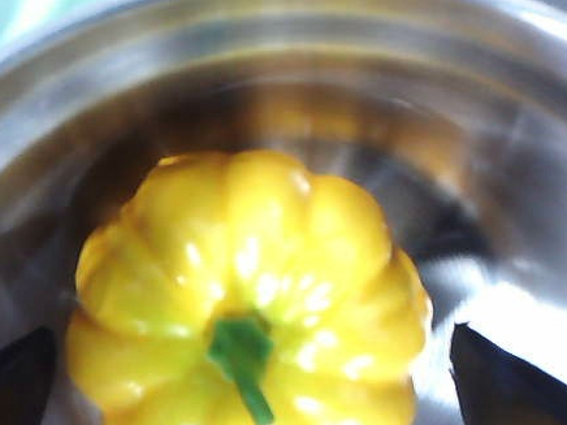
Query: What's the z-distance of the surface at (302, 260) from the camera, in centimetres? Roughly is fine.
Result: ~11 cm
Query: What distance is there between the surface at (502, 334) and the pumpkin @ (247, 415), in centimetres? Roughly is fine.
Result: ~7 cm
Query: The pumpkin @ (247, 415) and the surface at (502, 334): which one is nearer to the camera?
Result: The pumpkin @ (247, 415)
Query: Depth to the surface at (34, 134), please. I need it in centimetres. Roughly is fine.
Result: ~9 cm
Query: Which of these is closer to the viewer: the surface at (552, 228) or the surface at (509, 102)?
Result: The surface at (509, 102)
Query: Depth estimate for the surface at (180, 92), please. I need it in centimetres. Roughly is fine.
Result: ~10 cm
